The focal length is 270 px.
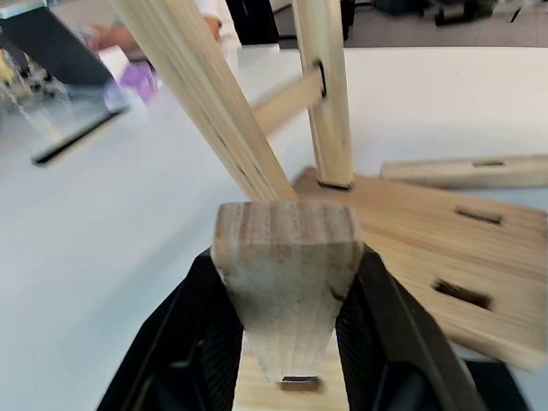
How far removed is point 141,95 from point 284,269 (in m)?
0.761

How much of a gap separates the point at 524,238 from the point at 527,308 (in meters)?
0.065

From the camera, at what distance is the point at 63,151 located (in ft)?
1.885

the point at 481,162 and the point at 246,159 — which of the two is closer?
the point at 246,159

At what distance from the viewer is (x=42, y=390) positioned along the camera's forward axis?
0.216 metres

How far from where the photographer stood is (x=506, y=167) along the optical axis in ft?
0.910

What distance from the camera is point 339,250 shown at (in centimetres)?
6.0

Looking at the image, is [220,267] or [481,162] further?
[481,162]

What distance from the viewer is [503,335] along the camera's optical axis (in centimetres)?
16.4

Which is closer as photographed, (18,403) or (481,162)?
(18,403)

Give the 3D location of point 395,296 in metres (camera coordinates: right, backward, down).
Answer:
(0.027, -0.060, 0.021)

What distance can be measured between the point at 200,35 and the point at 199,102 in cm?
3.1

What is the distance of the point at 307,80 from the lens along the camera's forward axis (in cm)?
23.9

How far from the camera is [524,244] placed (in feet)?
0.682

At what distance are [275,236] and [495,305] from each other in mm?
201

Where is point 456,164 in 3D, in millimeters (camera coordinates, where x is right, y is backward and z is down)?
(201, -301, -45)

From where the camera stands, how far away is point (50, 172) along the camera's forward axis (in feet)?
1.687
